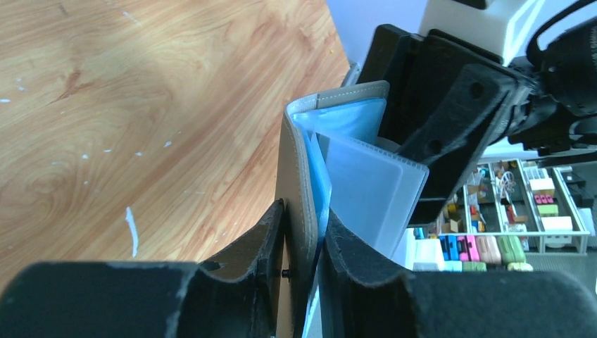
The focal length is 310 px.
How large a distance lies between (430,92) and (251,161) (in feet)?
0.656

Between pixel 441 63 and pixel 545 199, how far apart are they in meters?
4.838

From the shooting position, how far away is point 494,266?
3620mm

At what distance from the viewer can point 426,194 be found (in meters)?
0.186

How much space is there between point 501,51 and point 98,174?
0.799 feet

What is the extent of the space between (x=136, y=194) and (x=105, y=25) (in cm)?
11.8

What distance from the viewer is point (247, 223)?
30.6 cm

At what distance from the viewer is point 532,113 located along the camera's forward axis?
0.199m

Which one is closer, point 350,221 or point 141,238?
point 350,221

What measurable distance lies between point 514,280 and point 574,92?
20.9cm

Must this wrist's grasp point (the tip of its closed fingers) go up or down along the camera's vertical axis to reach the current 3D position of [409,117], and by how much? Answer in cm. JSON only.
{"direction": "up", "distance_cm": 5.1}

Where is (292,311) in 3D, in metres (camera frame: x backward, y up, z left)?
(-0.111, -0.051, 0.004)

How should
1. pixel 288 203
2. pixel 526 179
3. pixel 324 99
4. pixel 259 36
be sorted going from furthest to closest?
pixel 526 179 → pixel 259 36 → pixel 324 99 → pixel 288 203

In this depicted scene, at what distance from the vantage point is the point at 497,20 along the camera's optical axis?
0.150m

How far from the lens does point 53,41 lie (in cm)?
18.0

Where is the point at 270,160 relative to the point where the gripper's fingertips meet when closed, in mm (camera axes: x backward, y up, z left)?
(-204, 30, 37)

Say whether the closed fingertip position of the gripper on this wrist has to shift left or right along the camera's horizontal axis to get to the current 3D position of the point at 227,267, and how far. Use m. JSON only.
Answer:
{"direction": "left", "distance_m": 0.017}

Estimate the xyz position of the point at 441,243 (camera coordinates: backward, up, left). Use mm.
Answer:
(-4045, -961, -1838)

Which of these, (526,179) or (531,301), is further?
(526,179)

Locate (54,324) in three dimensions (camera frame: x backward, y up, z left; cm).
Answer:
(-3.0, -1.5, 2.5)

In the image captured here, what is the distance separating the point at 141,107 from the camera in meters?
0.223

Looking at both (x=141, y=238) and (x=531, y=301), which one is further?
(x=141, y=238)

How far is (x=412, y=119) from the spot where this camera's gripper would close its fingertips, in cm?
9.2

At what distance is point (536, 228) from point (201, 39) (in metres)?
4.668

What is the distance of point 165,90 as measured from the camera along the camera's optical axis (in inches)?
9.57

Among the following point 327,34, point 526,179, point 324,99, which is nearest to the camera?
point 324,99

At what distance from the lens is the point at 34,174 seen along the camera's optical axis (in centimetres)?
16.4
